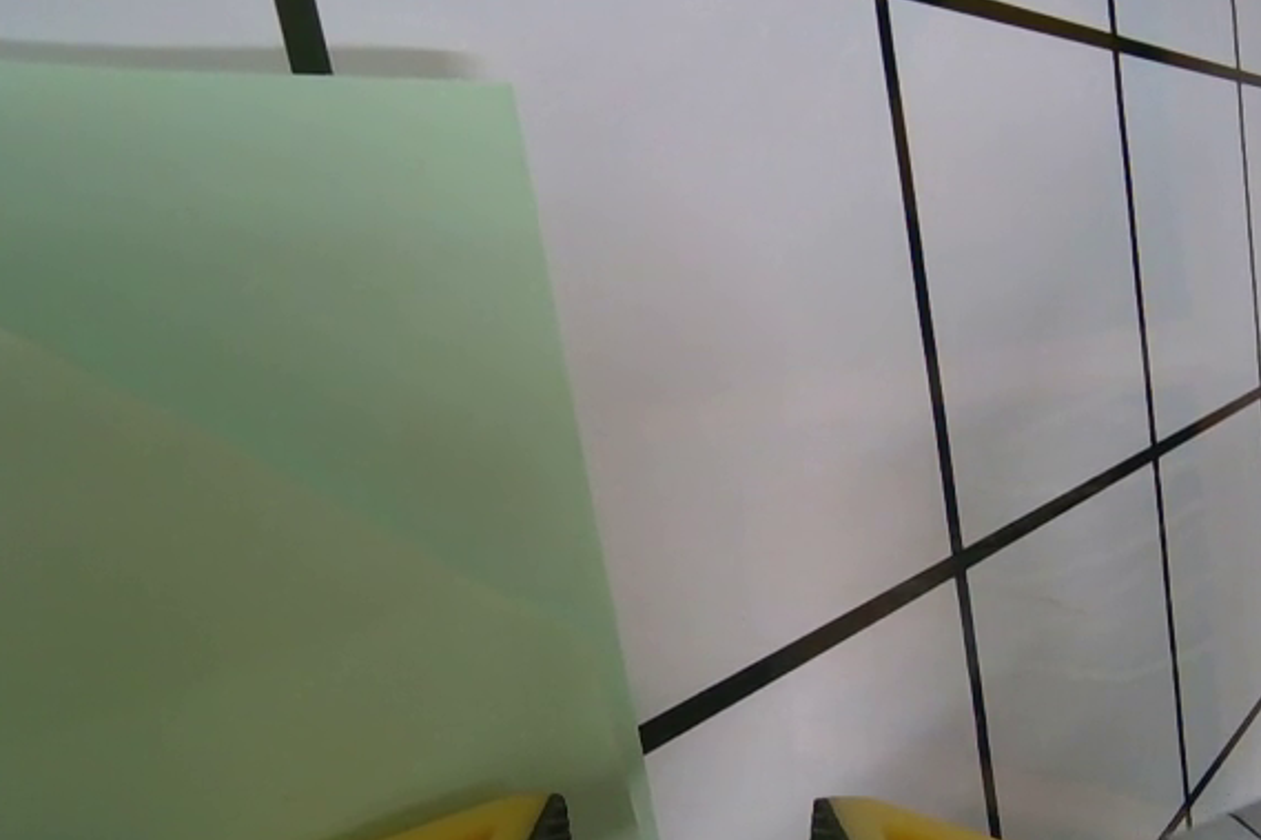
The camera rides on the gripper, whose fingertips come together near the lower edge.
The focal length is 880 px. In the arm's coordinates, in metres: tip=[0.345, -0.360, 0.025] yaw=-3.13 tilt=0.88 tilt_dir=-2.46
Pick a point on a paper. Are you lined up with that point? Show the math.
Paper: at (260, 535)
Where the gripper would land if it went straight down: (599, 805)
Error right in the picture ~ -0.040 m
Error up in the picture ~ 0.032 m
Picture right, in the arm's axes = (cos(yaw), sin(yaw)) = (cos(-3.13), sin(-3.13)) = (-1.000, -0.012)
Picture up, in the arm's axes = (-sin(yaw), cos(yaw)) = (0.012, -1.000)
Move = error right * picture right + error up * picture up = -0.040 * (-1.000, -0.012) + 0.032 * (0.012, -1.000) = (0.040, -0.032) m
Goal = tip + move = (0.345, -0.360) + (0.040, -0.032) = (0.385, -0.392) m
Length of the move = sqrt(0.040**2 + (-0.032)**2) = 0.051 m
Lined up (within 0.02 m)? 0.051 >= 0.02, so no
